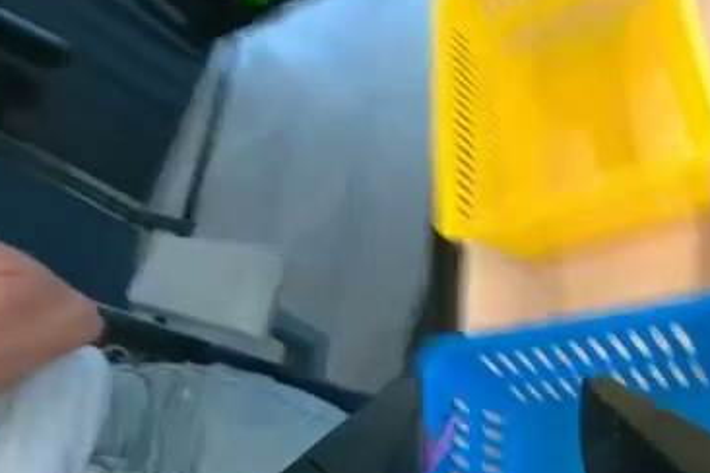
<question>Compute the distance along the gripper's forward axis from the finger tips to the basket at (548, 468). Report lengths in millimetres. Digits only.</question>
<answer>117</answer>
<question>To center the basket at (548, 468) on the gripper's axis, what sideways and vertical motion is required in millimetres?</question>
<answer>29 right / 100 down</answer>
